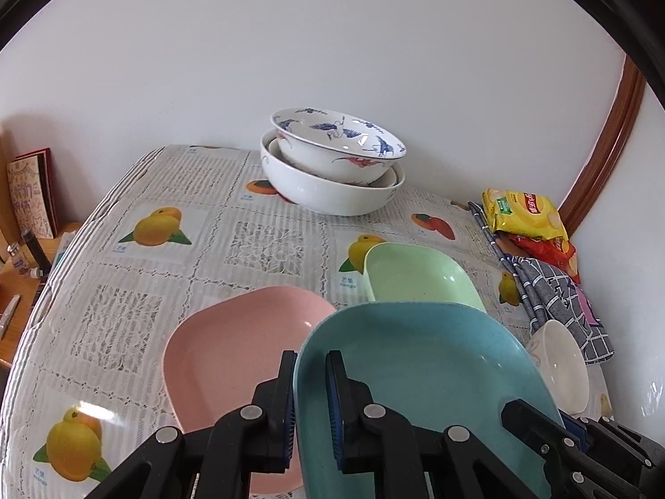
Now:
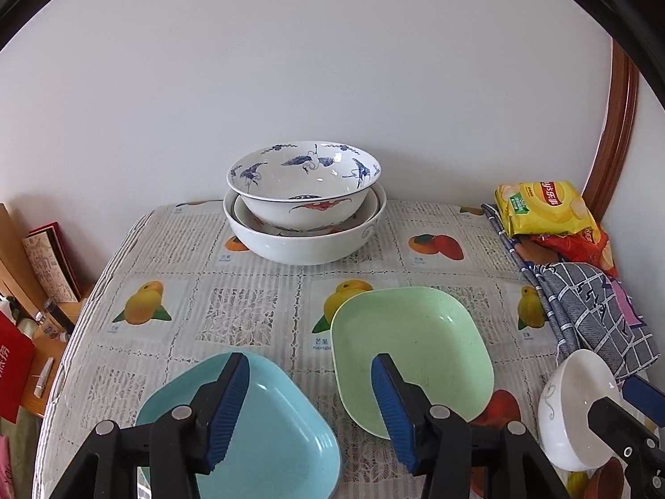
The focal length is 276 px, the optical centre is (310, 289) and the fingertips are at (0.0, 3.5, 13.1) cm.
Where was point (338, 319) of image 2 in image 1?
[369, 259]
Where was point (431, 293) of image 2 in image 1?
[438, 256]
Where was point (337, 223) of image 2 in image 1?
[364, 183]
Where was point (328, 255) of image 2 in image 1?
[355, 207]
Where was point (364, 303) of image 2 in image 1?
[387, 251]
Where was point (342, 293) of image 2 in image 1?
[364, 242]
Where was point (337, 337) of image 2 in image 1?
[370, 274]
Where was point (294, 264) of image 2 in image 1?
[316, 213]
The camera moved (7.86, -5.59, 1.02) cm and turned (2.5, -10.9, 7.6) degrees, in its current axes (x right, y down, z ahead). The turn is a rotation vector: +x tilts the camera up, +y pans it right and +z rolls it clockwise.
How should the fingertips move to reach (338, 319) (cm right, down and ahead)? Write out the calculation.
Same point in image 1: (369, 259)
Lens distortion: small
Corrected for the turn = (369, 259) rotated by (-2.5, 10.9, -7.6) degrees = (422, 258)
Shift in x = 422 - 338 = 84 px
Pixels from centre = 422 - 310 = 112 px
Depth = (focal length × move right - pixels from centre × move ahead) / shift = (276 × 7.86 - 112 × 1.02) / 84 = (2169.36 - 114.24) / 84 = 2055.12 / 84 = 24.5 cm
Right of the camera = (x - centre x) × depth / focal length = (338 - 310) × 24.5 / 276 = 2.5 cm
Down from the camera = (y - centre y) × depth / focal length = (319 - 289) × 24.5 / 276 = 2.7 cm
Offset = (right, down, depth) - fingertips = (2.5, 2.7, 24.5) - (0.0, 3.5, 13.1) = (2.5, -0.8, 11.4) cm
Between the fingers? no
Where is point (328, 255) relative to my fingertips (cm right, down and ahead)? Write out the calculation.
Same point in image 1: (355, 207)
Lens distortion: small
Corrected for the turn = (355, 207) rotated by (-2.5, 10.9, -7.6) degrees = (399, 208)
Shift in x = 399 - 328 = 71 px
Pixels from centre = 399 - 310 = 89 px
Depth = (focal length × move right - pixels from centre × move ahead) / shift = (276 × 7.86 - 89 × 1.02) / 71 = (2169.36 - 90.78) / 71 = 2078.58 / 71 = 29.3 cm
Right of the camera = (x - centre x) × depth / focal length = (328 - 310) × 29.3 / 276 = 1.9 cm
Down from the camera = (y - centre y) × depth / focal length = (255 - 289) × 29.3 / 276 = -3.6 cm
Offset = (right, down, depth) - fingertips = (1.9, -3.6, 29.3) - (0.0, 3.5, 13.1) = (1.9, -7.1, 16.2) cm
Between the fingers? no
